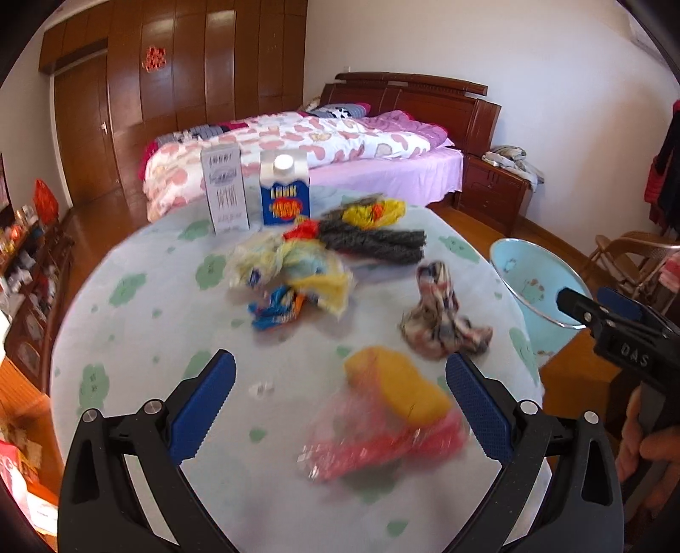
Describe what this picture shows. A gripper labelled DAS is held over a pale table scattered with cartons, wrappers and cloth-like items, in a bedroom with a wooden-headboard bed behind it.
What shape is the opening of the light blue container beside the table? The opening of the container is round.
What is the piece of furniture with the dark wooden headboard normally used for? Sleeping on
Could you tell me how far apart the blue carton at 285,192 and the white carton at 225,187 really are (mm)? ~87 millimetres
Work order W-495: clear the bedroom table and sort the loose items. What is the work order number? The work order number is W-495.
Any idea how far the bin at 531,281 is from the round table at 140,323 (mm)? ~649 millimetres
